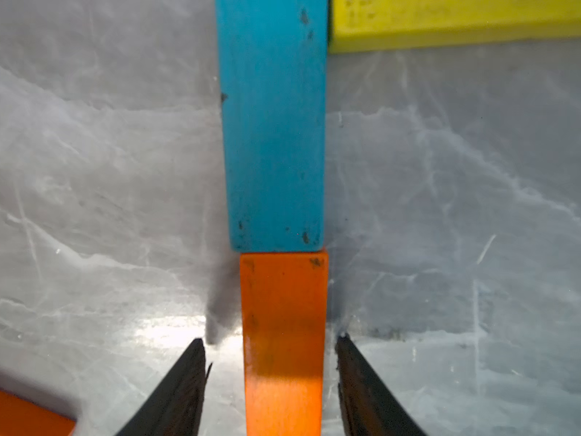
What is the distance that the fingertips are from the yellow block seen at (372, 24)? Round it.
10 centimetres
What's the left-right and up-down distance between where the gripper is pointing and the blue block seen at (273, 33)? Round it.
left 0 centimetres, up 10 centimetres
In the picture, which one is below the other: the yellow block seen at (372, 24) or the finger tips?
the finger tips
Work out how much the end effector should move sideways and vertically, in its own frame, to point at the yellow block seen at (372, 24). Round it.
right 3 centimetres, up 10 centimetres
